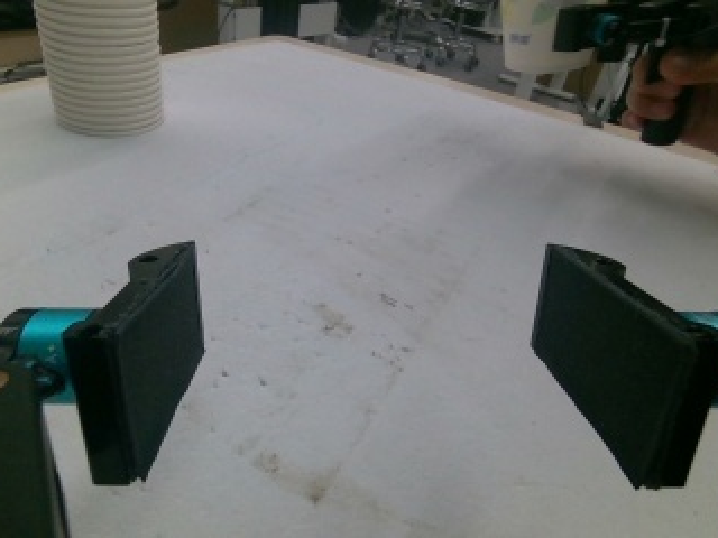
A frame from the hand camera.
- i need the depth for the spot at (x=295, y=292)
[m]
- 0.218 m or so.
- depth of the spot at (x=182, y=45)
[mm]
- Its depth is about 2356 mm.
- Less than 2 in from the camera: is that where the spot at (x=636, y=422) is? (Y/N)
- N
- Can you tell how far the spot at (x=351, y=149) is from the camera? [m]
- Maybe 0.361 m.
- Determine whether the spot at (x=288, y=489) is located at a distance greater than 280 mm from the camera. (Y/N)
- N
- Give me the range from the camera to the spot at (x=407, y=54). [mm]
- I'd say 3257 mm.
